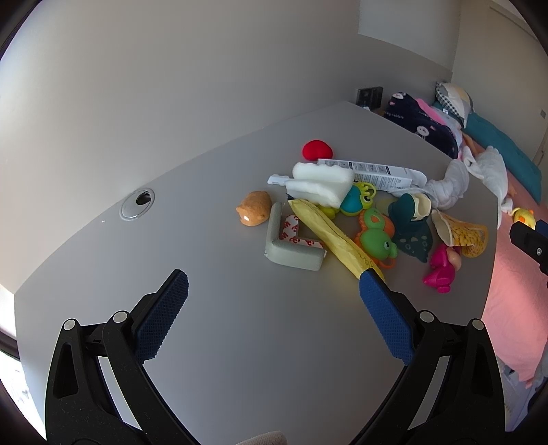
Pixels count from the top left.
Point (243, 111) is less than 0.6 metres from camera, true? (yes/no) Yes.
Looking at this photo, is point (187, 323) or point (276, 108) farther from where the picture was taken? Point (276, 108).
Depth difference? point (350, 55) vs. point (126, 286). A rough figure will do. 0.21 metres.
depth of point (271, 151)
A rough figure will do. 0.35 metres.
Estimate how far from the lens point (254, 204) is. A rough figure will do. 0.23 metres.
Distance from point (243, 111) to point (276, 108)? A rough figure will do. 0.08 metres.
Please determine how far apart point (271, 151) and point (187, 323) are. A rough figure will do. 0.29 metres.
